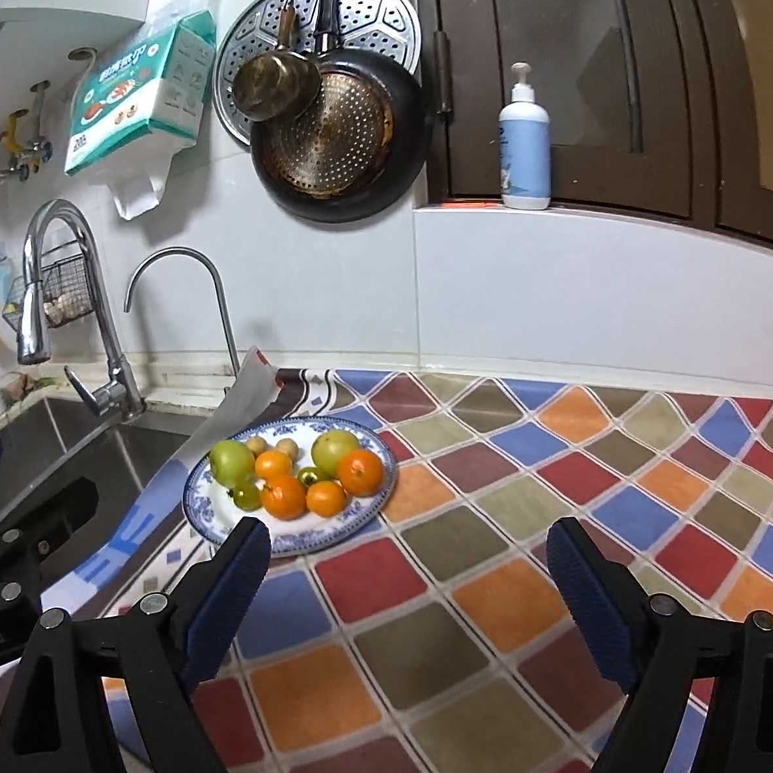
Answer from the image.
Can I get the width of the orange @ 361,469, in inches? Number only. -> 1.6
